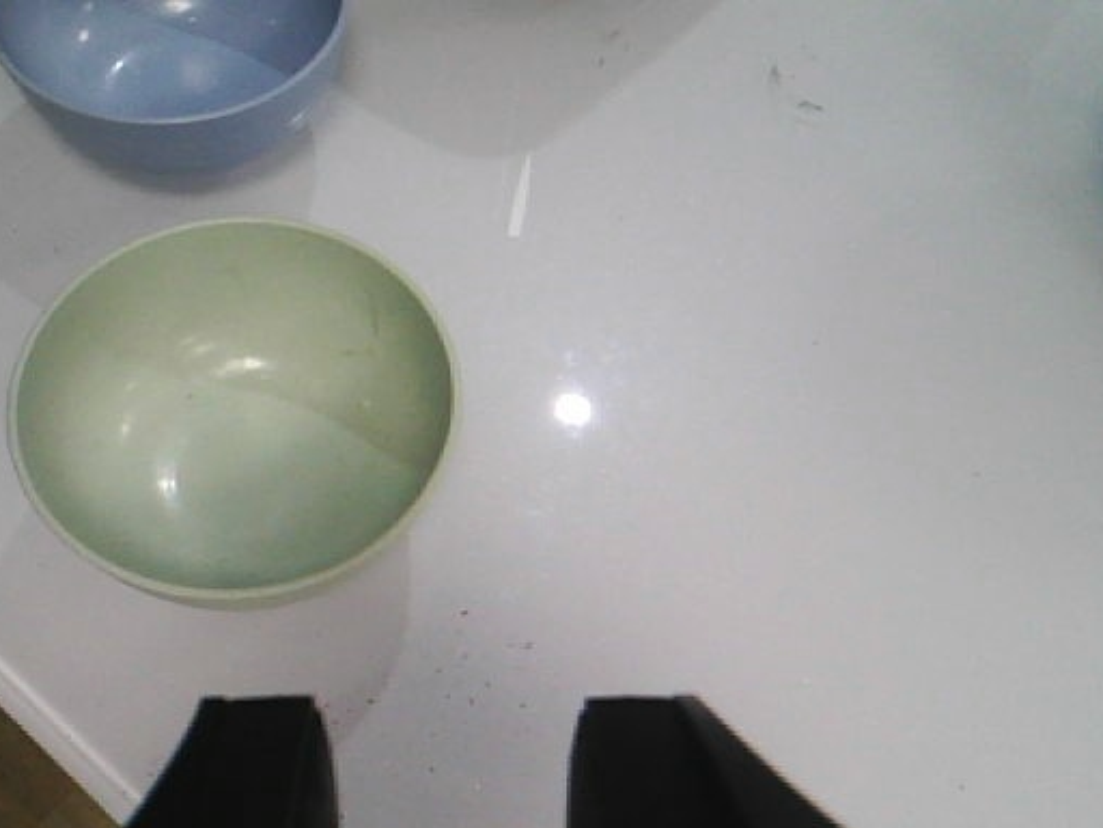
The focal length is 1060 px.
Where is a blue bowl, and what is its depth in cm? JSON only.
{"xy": [164, 65], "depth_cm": 46.7}
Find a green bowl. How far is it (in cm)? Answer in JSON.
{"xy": [235, 408], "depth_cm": 37.1}
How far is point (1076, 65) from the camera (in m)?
0.494
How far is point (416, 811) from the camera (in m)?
0.326
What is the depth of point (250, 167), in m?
0.445
